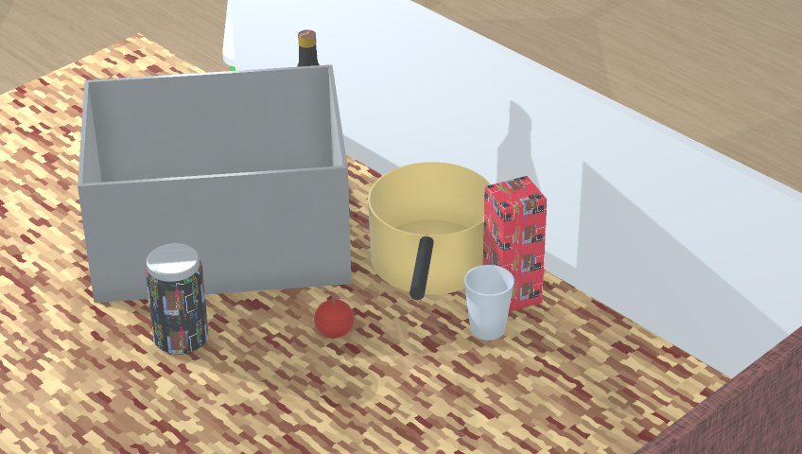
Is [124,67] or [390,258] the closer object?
[390,258]

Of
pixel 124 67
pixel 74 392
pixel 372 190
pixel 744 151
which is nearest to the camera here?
pixel 74 392

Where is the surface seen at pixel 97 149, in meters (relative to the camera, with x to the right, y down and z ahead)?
(-0.501, -0.127, 2.934)

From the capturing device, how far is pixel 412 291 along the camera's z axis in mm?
2545

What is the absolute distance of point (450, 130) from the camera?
3226 mm

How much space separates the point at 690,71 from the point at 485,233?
92.33 inches

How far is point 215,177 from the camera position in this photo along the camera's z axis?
8.653ft

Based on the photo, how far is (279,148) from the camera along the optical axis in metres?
2.971

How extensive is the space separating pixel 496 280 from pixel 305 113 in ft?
1.583

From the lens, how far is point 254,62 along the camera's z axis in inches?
141.90

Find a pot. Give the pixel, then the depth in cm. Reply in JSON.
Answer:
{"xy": [427, 212], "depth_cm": 290.2}

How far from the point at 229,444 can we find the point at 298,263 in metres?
0.366

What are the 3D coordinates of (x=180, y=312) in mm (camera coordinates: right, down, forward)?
(-323, 125, 2596)

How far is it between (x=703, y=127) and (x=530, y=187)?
2.123 m

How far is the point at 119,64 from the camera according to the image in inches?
130.89

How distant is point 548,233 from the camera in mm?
3146

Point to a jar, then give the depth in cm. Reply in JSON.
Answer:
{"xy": [177, 298], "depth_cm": 258.0}

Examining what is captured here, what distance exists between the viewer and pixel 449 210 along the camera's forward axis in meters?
2.894

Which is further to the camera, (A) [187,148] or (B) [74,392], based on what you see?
(A) [187,148]
